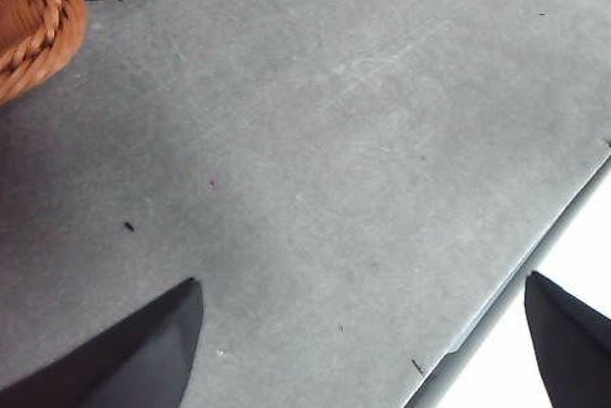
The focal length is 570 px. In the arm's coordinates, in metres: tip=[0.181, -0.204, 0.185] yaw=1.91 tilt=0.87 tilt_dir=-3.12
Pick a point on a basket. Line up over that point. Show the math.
Basket: pixel (20, 9)
Spot straight below the gripper: (243, 367)
Gap right in the image ≈ -0.111 m
Gap up in the image ≈ 0.127 m
Image right, in the arm's axes = (cos(yaw), sin(yaw)) = (cos(1.91), sin(1.91)) = (-0.333, 0.943)
Image up, in the arm's axes = (-sin(yaw), cos(yaw)) = (-0.943, -0.333)
Move = gap right × image right + gap up × image up = -0.111 × (-0.333, 0.943) + 0.127 × (-0.943, -0.333) = (-0.083, -0.147) m
New position = tip + move = (0.181, -0.204) + (-0.083, -0.147) = (0.098, -0.351) m
Distance to move = √((-0.083)² + (-0.147)²) = 0.169 m
Lined up to begin with (within 0.02 m)? 0.169 ≥ 0.02, so no
